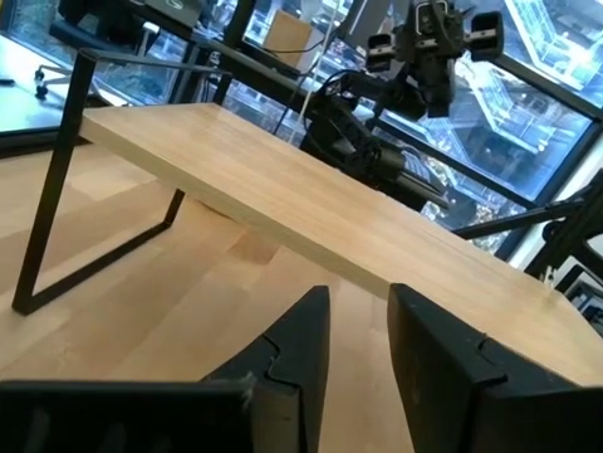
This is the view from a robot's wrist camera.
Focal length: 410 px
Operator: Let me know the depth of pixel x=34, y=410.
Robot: 3.7cm
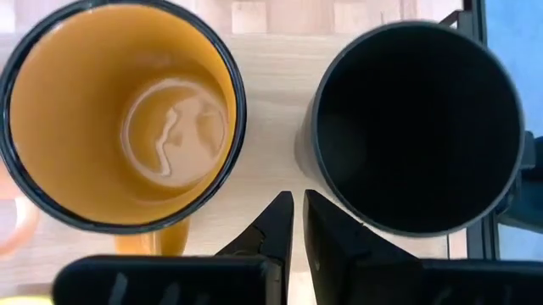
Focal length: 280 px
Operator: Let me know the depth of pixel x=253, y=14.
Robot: 37.8cm
